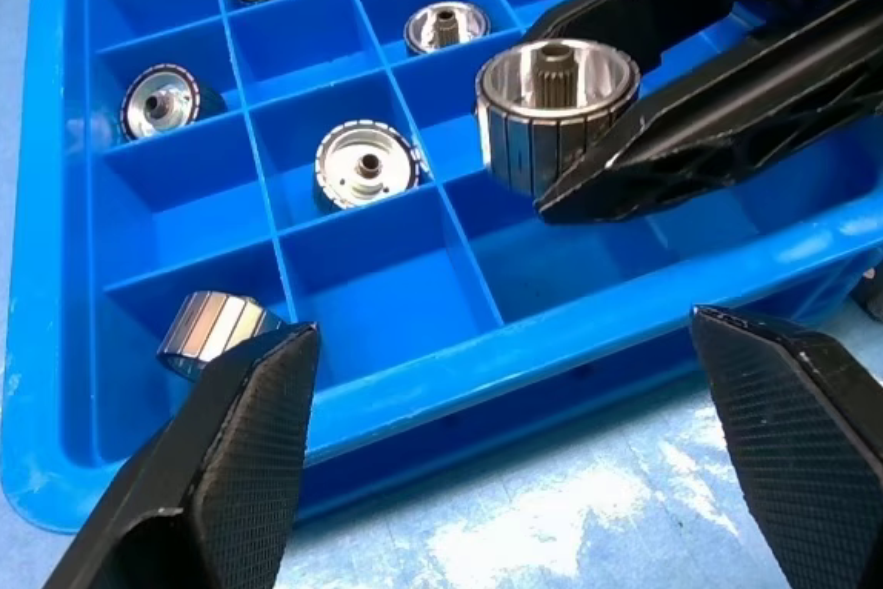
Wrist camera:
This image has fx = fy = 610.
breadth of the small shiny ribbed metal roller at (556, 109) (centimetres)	4
